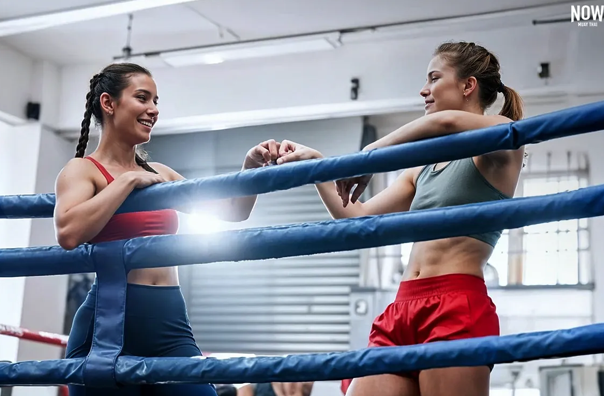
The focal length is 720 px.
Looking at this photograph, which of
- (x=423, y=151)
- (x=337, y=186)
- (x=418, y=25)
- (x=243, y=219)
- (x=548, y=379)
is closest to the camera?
(x=423, y=151)

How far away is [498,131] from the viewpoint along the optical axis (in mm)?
1290

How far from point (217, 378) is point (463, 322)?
0.51 metres

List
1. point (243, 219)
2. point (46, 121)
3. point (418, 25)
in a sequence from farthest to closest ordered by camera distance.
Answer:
point (46, 121)
point (418, 25)
point (243, 219)

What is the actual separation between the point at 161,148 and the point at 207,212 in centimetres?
539

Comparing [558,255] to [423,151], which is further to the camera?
[558,255]

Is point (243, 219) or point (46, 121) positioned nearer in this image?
point (243, 219)

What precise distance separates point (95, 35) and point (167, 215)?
4.61m

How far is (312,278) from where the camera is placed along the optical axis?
6.56m

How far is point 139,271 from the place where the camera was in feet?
5.63

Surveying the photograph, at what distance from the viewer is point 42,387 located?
432 centimetres

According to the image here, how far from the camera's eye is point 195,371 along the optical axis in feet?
4.55

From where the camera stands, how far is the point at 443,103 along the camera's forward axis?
169 centimetres

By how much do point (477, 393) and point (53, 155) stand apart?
569 cm

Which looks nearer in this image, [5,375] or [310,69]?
[5,375]

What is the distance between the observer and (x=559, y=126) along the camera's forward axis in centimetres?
124

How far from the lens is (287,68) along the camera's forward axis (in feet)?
19.8

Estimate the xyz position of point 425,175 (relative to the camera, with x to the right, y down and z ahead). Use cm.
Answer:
(30, -5, 172)

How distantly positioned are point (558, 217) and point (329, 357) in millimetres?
469

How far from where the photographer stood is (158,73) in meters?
6.41

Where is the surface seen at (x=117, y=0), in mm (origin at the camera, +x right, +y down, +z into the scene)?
(-1261, -1347, 4903)

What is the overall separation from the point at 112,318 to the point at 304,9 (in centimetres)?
416

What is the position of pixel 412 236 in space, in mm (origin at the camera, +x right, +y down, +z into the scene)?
(203, 70, 1317)
